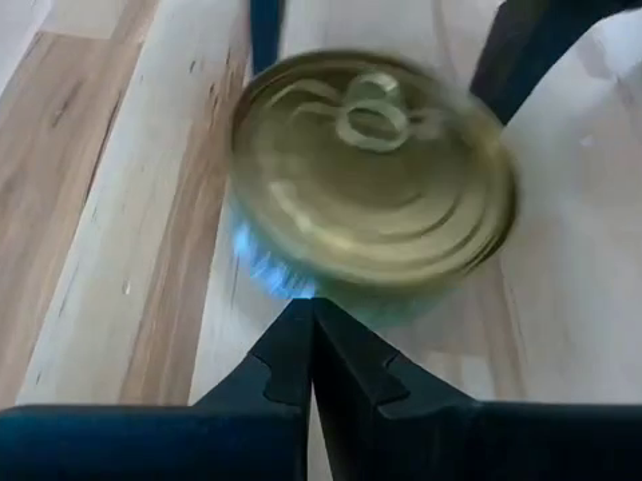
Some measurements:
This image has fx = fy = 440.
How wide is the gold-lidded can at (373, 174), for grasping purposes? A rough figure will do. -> I'd put it at 0.07 metres.
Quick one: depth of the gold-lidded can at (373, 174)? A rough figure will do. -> 0.11 metres or so.
